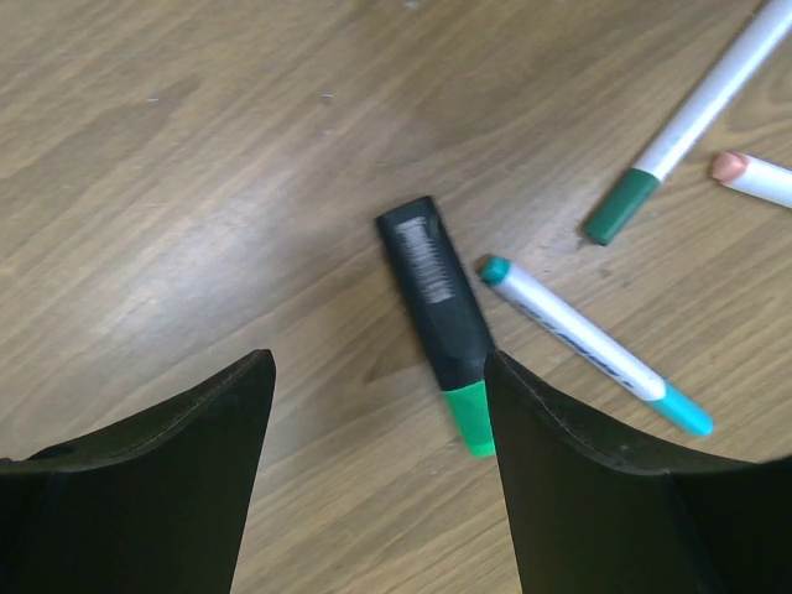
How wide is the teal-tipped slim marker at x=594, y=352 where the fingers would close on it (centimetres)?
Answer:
1.3 cm
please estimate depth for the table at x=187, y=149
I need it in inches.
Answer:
7.0 in
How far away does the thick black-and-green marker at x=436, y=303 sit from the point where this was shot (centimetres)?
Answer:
18.3 cm
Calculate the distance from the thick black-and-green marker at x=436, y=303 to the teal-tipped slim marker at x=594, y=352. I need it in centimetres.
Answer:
7.1 cm
